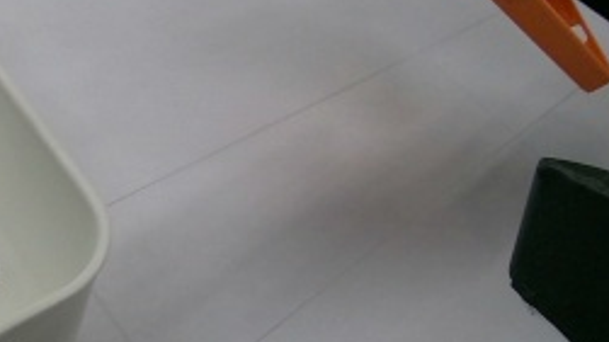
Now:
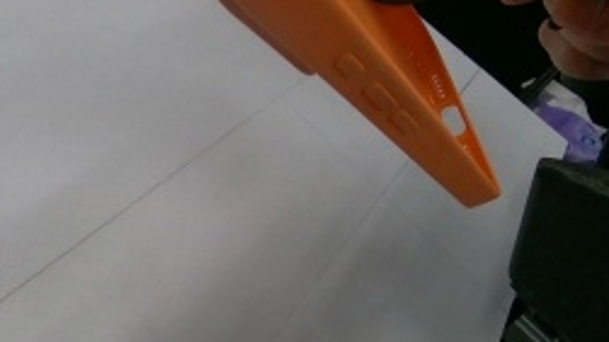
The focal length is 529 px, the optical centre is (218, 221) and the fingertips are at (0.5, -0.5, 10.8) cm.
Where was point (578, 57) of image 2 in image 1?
out of view
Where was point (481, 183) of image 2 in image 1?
[596, 67]
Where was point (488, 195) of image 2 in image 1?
[604, 79]
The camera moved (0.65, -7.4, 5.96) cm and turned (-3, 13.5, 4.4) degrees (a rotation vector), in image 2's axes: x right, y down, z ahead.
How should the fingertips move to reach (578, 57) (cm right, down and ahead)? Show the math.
Same point in image 1: out of view, so can't triangulate
Depth by eye ≈ 21.4 cm
Right of the camera ≈ 14.7 cm
Down from the camera ≈ -6.7 cm
From the fingertips = (right, down, depth) - fingertips = (14.7, -6.7, 21.4) - (0.5, -0.5, 10.8) = (14.2, -6.2, 10.6) cm
Between the fingers? no
